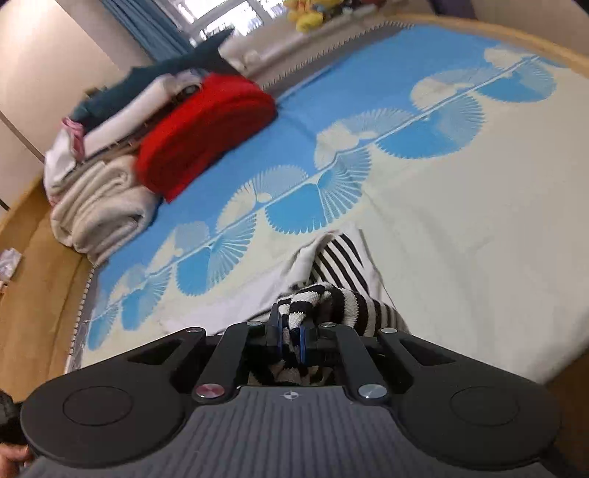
1. At what distance from the camera does the spot at (87, 203) appear?
Options: 0.980 metres | 0.508 metres
0.980 metres
2. Estimate how far from the lens the bedspread at (459, 228) is.
Options: 0.166 metres | 0.343 metres
0.343 metres
3. farther from camera: the red folded blanket at (206, 128) or the spot at (202, 269)?
Options: the spot at (202, 269) | the red folded blanket at (206, 128)
the red folded blanket at (206, 128)
4. Is the camera more than 0.03 metres away from the spot at (473, 404)?
Options: Yes | No
Yes
5. What is the distance between the camera and the spot at (331, 60)?
Options: 0.542 metres | 1.040 metres
1.040 metres
6. Say the depth of the spot at (171, 236).
Options: 0.853 metres | 1.758 metres | 0.200 metres | 0.413 metres
0.853 metres
7. depth of the spot at (417, 145)
Options: 0.147 metres | 0.484 metres | 0.266 metres | 0.879 metres
0.484 metres
8. For this image, determine the depth of the spot at (281, 227).
Options: 0.324 metres | 0.573 metres | 0.183 metres | 0.103 metres
0.573 metres
